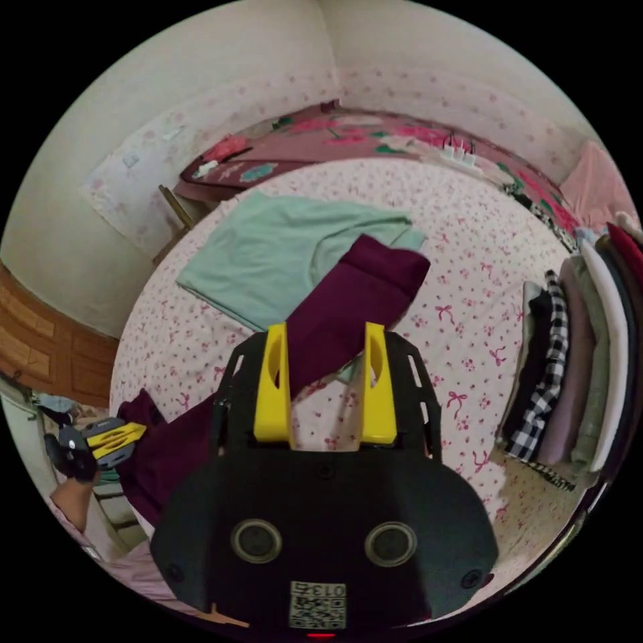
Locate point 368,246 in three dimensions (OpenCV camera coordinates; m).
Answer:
(0.052, -0.093, 0.201)

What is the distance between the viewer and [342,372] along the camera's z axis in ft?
0.632

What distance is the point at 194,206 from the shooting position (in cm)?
100.5

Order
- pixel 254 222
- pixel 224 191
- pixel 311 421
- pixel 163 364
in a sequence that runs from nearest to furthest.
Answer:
pixel 311 421, pixel 163 364, pixel 254 222, pixel 224 191

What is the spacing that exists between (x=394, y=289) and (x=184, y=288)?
1.136 ft

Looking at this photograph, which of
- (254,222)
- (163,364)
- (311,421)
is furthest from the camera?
(254,222)

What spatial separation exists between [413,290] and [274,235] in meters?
0.218

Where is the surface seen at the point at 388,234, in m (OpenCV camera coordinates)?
(0.094, -0.132, 0.243)

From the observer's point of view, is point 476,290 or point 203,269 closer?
point 476,290

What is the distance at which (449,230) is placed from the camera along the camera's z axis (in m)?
0.244

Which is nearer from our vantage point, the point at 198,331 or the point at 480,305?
the point at 480,305

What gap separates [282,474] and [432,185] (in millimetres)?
498

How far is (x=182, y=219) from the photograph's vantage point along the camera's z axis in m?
0.785

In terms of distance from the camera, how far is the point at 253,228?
282mm

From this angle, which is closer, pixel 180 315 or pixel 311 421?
pixel 311 421

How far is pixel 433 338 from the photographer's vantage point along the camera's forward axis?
0.192m

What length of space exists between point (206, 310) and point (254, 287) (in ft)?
0.301

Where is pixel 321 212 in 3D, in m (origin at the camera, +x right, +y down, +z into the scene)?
(-0.002, -0.184, 0.272)

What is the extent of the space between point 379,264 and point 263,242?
18.3 cm

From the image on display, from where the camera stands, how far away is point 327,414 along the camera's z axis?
0.597ft

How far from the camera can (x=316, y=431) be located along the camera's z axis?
0.177m

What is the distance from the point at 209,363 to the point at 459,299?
0.341 meters

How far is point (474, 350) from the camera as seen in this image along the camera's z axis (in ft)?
0.581
